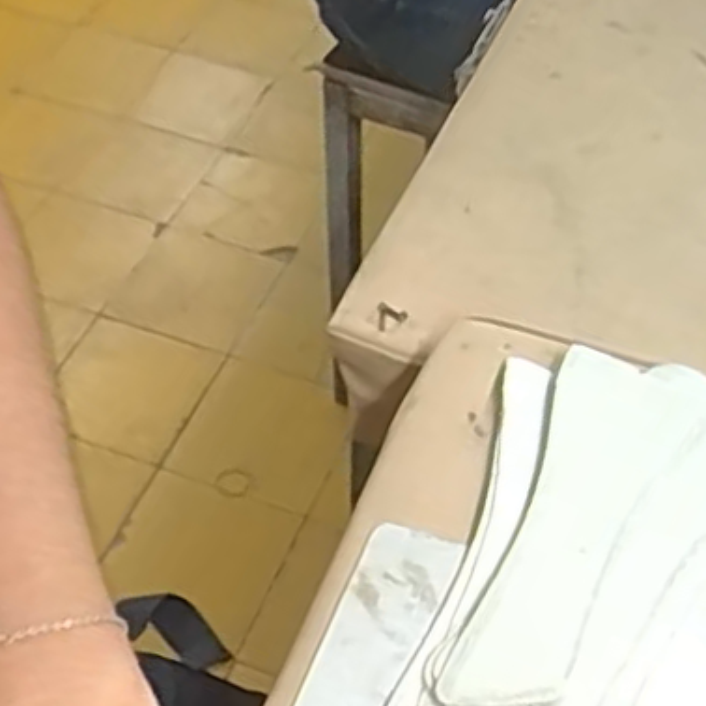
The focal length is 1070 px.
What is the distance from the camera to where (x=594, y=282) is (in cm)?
52.5

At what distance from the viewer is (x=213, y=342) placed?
4.805ft

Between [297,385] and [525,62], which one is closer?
[525,62]

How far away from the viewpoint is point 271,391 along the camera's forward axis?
142.9 centimetres

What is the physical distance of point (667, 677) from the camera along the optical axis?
33.3 centimetres

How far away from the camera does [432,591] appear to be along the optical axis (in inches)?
14.72

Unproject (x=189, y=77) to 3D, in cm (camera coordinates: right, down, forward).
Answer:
(-27.4, -46.2, 184.8)

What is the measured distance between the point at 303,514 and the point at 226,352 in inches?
11.11

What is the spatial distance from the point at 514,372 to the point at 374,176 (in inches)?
30.01

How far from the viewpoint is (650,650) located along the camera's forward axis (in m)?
0.338

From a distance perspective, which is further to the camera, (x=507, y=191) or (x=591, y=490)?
(x=507, y=191)

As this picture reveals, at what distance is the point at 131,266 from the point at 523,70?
40.62 inches

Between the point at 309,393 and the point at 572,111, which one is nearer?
the point at 572,111

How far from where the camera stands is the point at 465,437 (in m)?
0.418

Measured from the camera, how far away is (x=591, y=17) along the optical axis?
0.669 meters

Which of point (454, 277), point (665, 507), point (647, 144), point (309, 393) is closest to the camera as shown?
point (665, 507)

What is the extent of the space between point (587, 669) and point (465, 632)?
4.3cm

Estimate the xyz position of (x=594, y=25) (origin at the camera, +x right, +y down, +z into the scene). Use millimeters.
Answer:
(148, -199, 662)

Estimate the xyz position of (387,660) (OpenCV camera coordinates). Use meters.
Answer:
(0.012, 0.105, 0.357)

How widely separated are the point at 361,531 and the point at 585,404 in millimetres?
99

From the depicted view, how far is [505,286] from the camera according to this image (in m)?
0.517

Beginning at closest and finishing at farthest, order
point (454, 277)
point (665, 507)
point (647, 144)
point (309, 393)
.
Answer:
point (665, 507) → point (454, 277) → point (647, 144) → point (309, 393)

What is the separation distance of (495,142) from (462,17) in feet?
1.113
